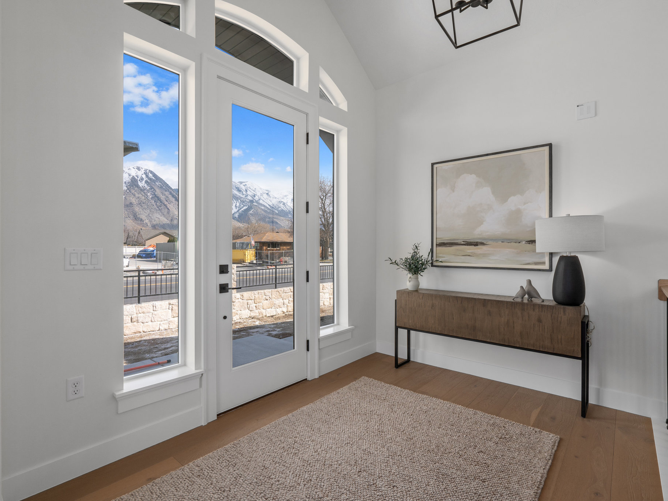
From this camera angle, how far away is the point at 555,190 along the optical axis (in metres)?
2.79

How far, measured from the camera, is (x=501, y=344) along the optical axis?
8.97 ft

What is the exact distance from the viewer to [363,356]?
12.4 feet

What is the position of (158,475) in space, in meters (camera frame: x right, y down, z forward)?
(-0.90, 1.15, 1.86)

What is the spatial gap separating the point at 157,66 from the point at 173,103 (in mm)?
230

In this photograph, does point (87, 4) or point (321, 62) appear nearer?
point (87, 4)

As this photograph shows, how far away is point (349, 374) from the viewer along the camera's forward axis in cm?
325

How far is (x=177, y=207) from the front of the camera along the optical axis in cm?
238

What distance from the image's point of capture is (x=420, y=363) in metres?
3.54

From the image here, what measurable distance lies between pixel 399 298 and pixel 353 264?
0.60m

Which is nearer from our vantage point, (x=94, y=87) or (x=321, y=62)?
(x=94, y=87)

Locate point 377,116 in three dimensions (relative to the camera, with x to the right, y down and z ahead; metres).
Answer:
(0.48, -1.47, 3.95)

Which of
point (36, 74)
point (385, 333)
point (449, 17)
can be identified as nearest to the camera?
point (36, 74)

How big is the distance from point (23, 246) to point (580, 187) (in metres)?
3.48

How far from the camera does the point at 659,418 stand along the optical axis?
7.82 ft

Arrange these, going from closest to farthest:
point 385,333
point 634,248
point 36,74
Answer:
point 36,74 < point 634,248 < point 385,333

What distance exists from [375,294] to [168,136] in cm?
254

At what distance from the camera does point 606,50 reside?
101 inches

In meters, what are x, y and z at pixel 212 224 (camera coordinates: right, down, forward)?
(-0.82, -0.18, 2.44)

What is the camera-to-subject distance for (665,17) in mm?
2364

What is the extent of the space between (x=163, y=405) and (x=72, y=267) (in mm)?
959

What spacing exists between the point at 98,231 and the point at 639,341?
3.51m

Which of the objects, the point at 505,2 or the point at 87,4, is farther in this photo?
the point at 505,2
